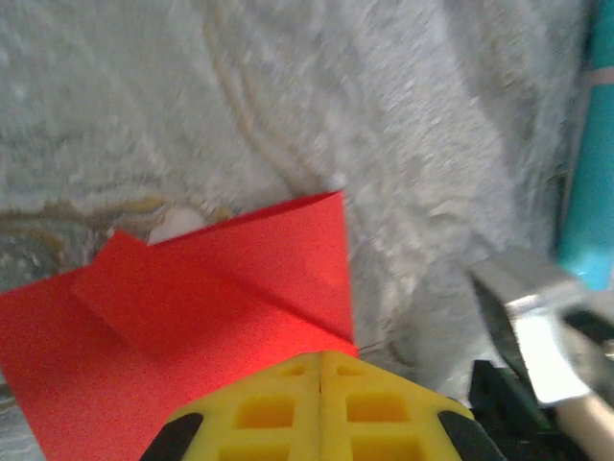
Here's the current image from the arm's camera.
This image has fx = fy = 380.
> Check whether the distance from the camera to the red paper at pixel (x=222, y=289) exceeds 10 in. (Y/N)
N
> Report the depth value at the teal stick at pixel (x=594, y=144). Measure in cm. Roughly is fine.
About 23 cm from the camera.
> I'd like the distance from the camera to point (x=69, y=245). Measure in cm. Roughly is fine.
Depth: 9 cm.
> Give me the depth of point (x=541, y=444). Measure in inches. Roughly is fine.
Point (x=541, y=444) sits about 5 in away.
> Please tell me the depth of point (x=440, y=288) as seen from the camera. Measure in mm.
Approximately 183 mm.
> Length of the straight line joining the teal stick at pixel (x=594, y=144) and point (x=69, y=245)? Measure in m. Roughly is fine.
It's about 0.28 m.
